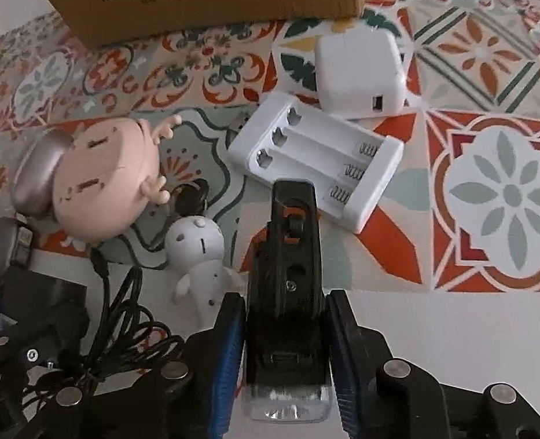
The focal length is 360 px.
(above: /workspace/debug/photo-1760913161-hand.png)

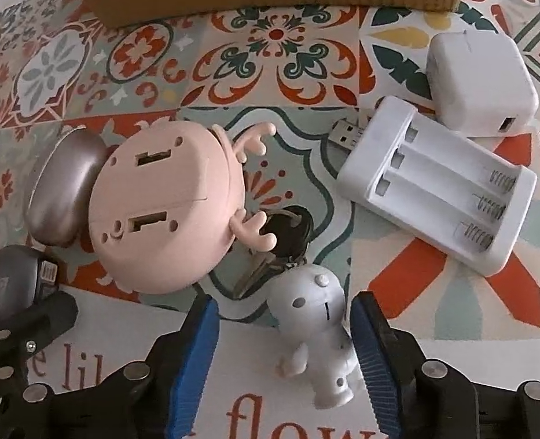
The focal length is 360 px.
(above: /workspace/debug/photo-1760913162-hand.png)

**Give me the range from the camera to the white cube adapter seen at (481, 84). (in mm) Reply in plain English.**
Roughly 117 millimetres.

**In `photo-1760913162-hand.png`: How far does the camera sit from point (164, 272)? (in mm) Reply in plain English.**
It's 120 millimetres away.

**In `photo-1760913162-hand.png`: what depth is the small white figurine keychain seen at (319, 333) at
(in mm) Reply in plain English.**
That's 111 millimetres.

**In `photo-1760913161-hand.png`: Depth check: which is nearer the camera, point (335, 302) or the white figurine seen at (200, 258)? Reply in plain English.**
Closer: point (335, 302)

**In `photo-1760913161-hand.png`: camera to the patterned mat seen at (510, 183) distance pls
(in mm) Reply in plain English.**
149 millimetres, roughly.

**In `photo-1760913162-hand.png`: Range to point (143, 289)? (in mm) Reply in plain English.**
Approximately 128 millimetres.

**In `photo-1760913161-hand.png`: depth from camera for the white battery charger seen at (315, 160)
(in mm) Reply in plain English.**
Looks like 168 millimetres.

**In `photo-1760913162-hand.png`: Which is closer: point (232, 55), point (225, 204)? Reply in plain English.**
Point (225, 204) is in front.

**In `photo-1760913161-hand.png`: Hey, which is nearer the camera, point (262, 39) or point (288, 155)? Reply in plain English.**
Point (288, 155), by the look of it.

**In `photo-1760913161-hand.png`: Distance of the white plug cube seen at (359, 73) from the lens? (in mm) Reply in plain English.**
Depth: 156 millimetres.

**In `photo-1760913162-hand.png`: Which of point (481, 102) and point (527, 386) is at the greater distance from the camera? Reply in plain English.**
Point (481, 102).

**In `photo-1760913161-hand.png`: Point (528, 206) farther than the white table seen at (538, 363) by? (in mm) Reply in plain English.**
Around 24 millimetres, I think.

